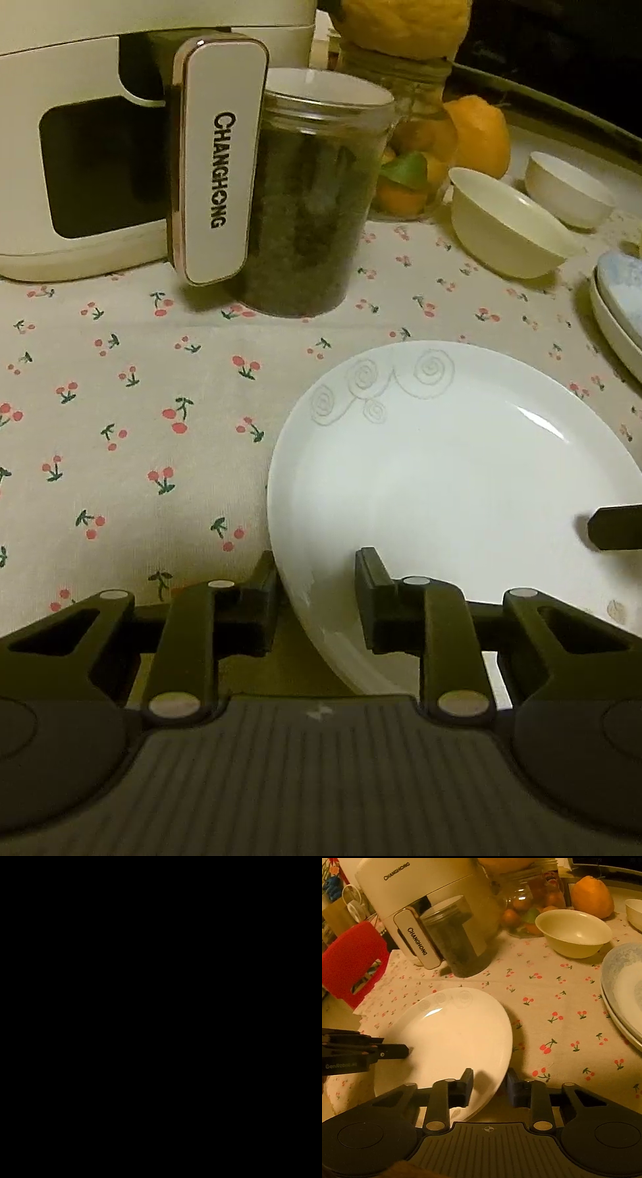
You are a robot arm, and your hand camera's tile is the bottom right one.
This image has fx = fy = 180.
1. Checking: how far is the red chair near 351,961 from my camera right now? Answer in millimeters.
The depth is 519 mm.
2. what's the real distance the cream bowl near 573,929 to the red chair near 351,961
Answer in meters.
Around 0.678 m, point to point.
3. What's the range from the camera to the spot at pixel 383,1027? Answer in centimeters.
Its depth is about 30.1 cm.
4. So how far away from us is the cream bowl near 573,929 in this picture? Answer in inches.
Depth: 10.0 in.
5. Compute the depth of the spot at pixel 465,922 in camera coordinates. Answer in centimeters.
Roughly 23.1 cm.
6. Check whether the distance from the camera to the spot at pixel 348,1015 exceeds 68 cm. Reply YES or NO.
NO
